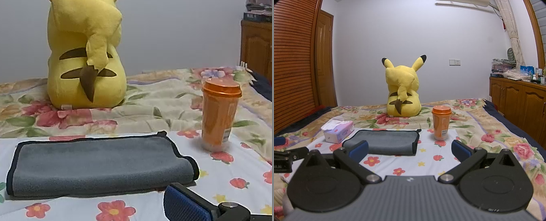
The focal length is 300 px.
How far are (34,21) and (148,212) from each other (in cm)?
155.6

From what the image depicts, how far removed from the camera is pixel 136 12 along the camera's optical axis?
5.992 ft

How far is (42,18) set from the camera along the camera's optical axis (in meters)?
1.67

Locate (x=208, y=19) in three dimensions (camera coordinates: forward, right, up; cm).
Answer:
(197.2, 52.1, 61.7)

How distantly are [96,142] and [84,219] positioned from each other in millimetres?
228

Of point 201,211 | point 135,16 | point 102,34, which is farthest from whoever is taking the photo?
point 135,16

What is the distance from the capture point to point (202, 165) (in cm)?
54.0

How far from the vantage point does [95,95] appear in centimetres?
81.6

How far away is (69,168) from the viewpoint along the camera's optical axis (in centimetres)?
47.3

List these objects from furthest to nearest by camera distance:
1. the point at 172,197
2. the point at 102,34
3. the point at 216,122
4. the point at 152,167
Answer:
the point at 102,34 > the point at 216,122 > the point at 152,167 > the point at 172,197

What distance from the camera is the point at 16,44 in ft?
5.49

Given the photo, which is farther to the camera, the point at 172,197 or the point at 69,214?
the point at 69,214

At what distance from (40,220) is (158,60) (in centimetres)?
170.1

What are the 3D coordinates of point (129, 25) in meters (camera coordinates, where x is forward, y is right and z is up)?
(1.841, -0.032, 0.531)

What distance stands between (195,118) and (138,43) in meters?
1.18

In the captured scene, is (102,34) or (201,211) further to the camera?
(102,34)

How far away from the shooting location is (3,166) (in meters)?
0.49

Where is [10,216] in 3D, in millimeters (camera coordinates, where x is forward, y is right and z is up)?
(358, -163, -143)

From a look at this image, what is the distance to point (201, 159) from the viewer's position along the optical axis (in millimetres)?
566

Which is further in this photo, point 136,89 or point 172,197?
point 136,89

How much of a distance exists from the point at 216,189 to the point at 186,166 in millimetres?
64

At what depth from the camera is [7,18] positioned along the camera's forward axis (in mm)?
1610

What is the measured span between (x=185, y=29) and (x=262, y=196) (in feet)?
5.42
